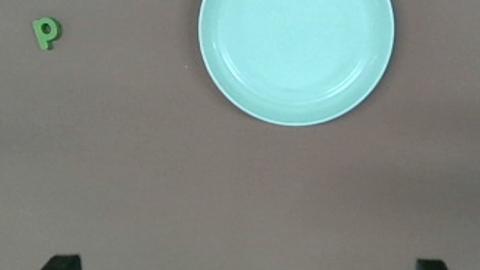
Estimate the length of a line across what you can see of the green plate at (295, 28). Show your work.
True size ~ 19.9 cm
Opposite edges: (199, 29), (394, 29)
Apparent size = 394 - 199 = 195 px
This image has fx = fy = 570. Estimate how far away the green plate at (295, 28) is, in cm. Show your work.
Distance from the camera = focal length * true size / apparent size = 570 * 19.9 / 195 = 58.2 cm
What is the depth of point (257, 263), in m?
0.650
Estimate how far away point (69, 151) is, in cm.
62.7
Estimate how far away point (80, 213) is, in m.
0.642
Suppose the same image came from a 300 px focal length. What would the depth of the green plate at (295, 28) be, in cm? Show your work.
Distance from the camera = focal length * true size / apparent size = 300 * 19.9 / 195 = 30.6 cm
